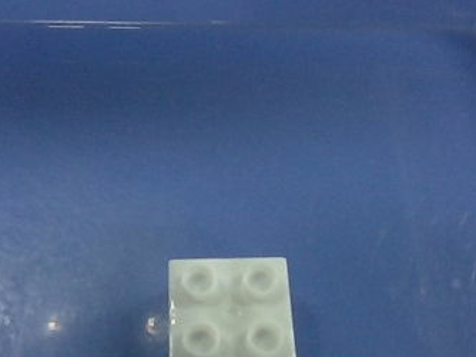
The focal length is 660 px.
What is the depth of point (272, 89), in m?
0.230
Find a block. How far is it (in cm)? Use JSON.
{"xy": [231, 312], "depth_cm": 16.8}
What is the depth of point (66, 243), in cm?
19.9
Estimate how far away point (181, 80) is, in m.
0.230
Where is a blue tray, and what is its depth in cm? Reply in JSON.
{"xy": [34, 104], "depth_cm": 22.2}
